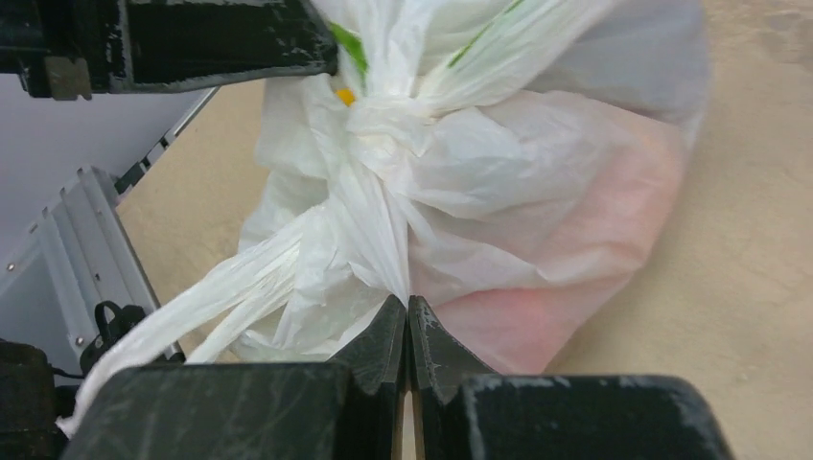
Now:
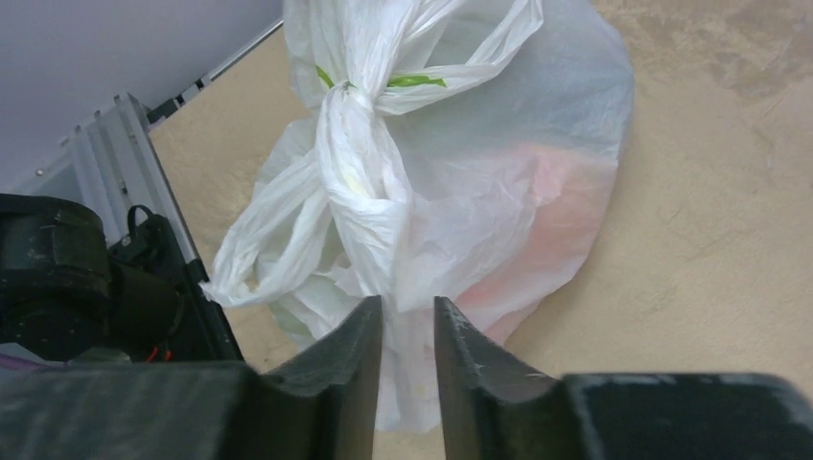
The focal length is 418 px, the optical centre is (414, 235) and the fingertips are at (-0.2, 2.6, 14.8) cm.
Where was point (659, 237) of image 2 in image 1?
[729, 277]
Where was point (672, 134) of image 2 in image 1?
[723, 136]
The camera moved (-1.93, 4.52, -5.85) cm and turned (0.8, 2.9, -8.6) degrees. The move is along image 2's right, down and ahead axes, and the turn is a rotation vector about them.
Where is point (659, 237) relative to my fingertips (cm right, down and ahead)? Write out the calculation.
Same point in image 1: (729, 277)
Lens distortion: small
Without the rotation = (729, 277) rotated by (-0.8, -2.9, 8.6) degrees = (688, 325)
Disparity in y = 325 - 237 = 88 px
Pixels from centre = 325 - 235 = 90 px
Depth = (focal length · move down - pixels from centre · move ahead) / disparity = (418 · 4.52 - 90 · (-5.85)) / 88 = (1889.36 - (-526.5)) / 88 = 2415.86 / 88 = 27.5 cm
Right of the camera ≈ 16.3 cm
Down from the camera ≈ 0.1 cm
Offset = (right, down, depth) - fingertips = (16.3, 0.1, 27.5) - (-0.2, 2.6, 14.8) = (16.5, -2.5, 12.7) cm
Between the fingers? no
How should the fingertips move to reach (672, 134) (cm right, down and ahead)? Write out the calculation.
Same point in image 1: (723, 136)
Lens distortion: small
Without the rotation = (723, 136) rotated by (-0.8, -2.9, 8.6) degrees = (701, 189)
Disparity in y = 189 - 134 = 55 px
Pixels from centre = 189 - 235 = -46 px
Depth = (focal length · move down - pixels from centre · move ahead) / disparity = (418 · 4.52 - (-46) · (-5.85)) / 55 = (1889.36 - 269.1) / 55 = 1620.26 / 55 = 29.5 cm
Right of the camera ≈ 18.5 cm
Down from the camera ≈ -7.2 cm
Offset = (right, down, depth) - fingertips = (18.5, -7.2, 29.5) - (-0.2, 2.6, 14.8) = (18.7, -9.8, 14.7) cm
Between the fingers? no
